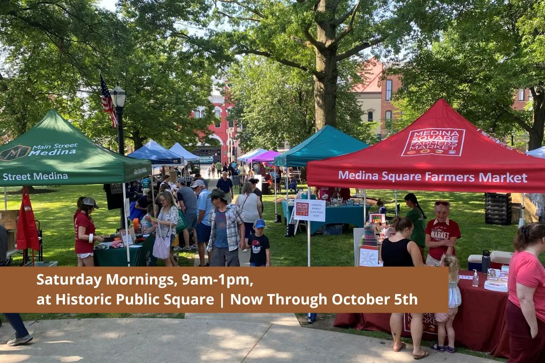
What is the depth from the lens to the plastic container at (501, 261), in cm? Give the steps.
Edge pixels: (490, 255), (512, 255)
True size across the line of sight ≈ 30.9 cm
Apparent size = 512 - 490 = 22 px
Focal length ≈ 410 px
Depth = focal length * true size / apparent size = 410 * 30.9 / 22 = 575.9 cm
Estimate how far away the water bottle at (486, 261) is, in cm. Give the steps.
Edge pixels: (486, 250), (485, 273)
True size across the line of sight ≈ 31.8 cm
Apparent size = sqrt((486 - 485)^2 + (273 - 250)^2) = 23 px
Depth = focal length * true size / apparent size = 410 * 31.8 / 23 = 566.9 cm
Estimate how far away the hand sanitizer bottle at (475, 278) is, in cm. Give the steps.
Edge pixels: (475, 270), (474, 287)
True size across the line of sight ≈ 20.6 cm
Apparent size = sqrt((475 - 474)^2 + (287 - 270)^2) = 17 px
Depth = focal length * true size / apparent size = 410 * 20.6 / 17 = 496.8 cm
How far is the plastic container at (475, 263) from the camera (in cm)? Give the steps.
Edge pixels: (477, 254), (478, 271)
True size across the line of sight ≈ 24.3 cm
Apparent size = sqrt((478 - 477)^2 + (271 - 254)^2) = 17 px
Depth = focal length * true size / apparent size = 410 * 24.3 / 17 = 586.1 cm
